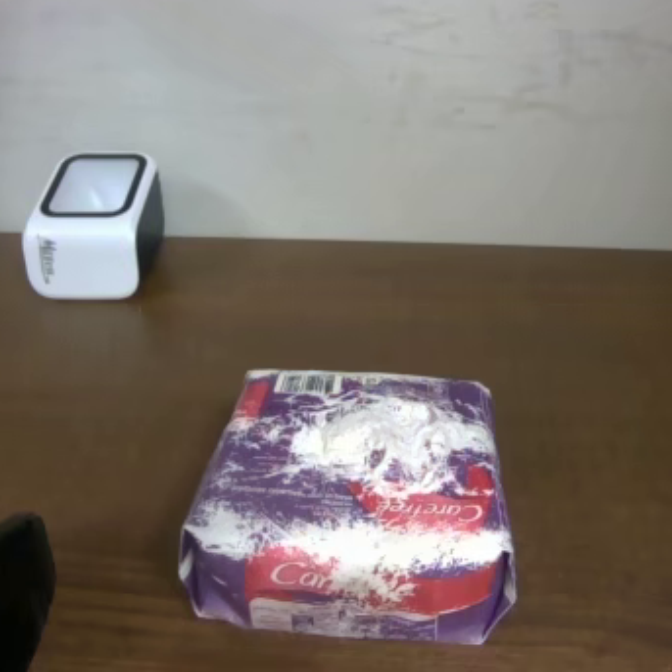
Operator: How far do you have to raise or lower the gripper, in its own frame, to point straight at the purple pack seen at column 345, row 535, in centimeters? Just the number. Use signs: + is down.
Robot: 10.5
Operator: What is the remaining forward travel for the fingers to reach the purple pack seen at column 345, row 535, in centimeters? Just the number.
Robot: 11.3
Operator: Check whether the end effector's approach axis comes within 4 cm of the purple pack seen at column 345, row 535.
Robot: no
